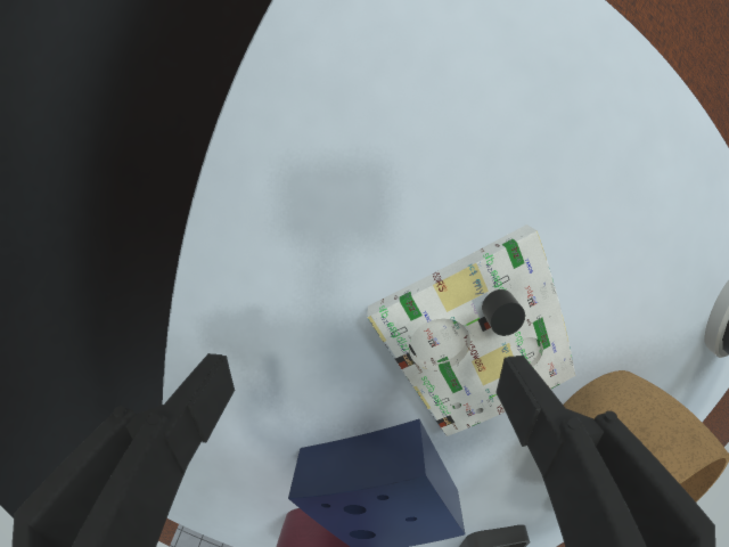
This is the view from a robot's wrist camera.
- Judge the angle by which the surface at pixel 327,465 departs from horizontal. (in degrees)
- 90 degrees
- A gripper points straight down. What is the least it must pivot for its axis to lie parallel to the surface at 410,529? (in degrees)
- 90 degrees
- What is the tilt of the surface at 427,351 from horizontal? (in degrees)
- 0 degrees
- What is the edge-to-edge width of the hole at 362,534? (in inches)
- 1 inch
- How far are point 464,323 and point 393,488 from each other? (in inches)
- 5 inches
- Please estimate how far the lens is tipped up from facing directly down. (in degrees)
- 22 degrees
